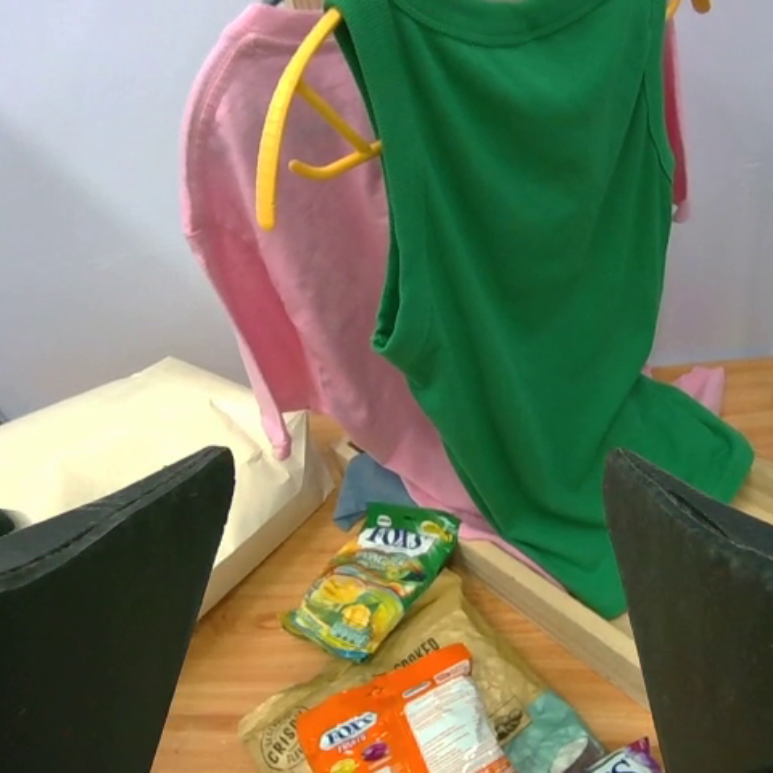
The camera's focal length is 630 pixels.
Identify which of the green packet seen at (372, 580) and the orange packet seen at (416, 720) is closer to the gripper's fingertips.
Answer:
The orange packet
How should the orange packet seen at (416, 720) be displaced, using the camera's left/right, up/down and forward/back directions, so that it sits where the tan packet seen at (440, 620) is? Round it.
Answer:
Right 1 inch; up 2 inches; forward 3 inches
